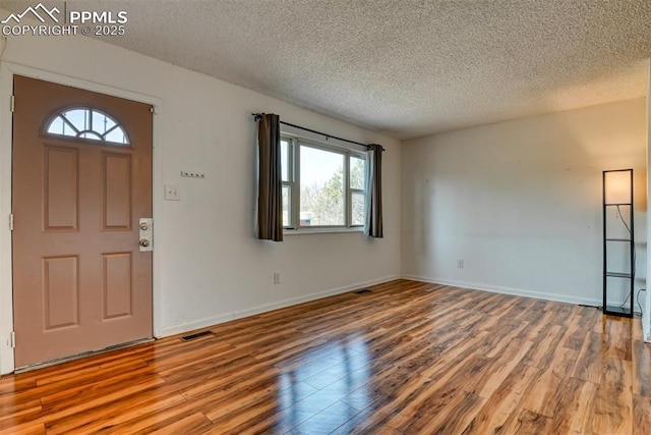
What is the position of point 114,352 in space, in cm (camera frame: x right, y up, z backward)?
(-179, -115, -276)

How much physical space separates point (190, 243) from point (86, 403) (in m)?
1.58

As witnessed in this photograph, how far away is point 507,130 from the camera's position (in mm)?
4992

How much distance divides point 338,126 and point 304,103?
0.85 meters

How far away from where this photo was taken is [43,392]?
212cm

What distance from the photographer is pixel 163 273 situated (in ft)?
10.2

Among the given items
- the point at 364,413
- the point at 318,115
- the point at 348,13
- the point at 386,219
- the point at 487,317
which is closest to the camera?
the point at 364,413

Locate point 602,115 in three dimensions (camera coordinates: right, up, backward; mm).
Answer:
(3611, 1325, -4238)

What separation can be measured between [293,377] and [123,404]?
1.07m

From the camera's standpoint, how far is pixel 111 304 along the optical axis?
281 cm

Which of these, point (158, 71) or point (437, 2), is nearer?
point (437, 2)

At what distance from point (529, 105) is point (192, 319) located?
191 inches

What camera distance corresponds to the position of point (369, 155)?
5371mm

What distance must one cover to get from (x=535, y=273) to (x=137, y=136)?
531 cm

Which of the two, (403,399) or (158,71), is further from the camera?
(158,71)

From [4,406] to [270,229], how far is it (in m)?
2.42

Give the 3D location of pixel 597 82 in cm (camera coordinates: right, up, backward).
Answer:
(297, 147, -355)

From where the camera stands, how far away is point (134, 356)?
2.71 m

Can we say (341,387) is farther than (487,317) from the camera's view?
No

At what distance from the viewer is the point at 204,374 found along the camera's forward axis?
2.38m

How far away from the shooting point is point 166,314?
3.15 metres

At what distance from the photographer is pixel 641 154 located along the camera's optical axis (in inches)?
158

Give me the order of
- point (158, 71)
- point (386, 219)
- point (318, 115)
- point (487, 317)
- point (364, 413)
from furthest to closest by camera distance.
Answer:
point (386, 219), point (318, 115), point (487, 317), point (158, 71), point (364, 413)
